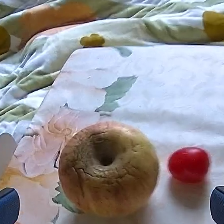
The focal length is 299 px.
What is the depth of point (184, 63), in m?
0.357
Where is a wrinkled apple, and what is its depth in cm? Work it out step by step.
Position in the image: (108, 174)
Opposite edges: (58, 172), (159, 166)
Span in pixels = sqrt((159 - 58)^2 + (172 - 166)^2) = 101 px
Physical span ≈ 6.9 cm
Depth = focal length * physical span / span in pixels = 299 * 6.9 / 101 = 20.4 cm
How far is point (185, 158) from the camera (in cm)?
22.7
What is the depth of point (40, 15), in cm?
86.7
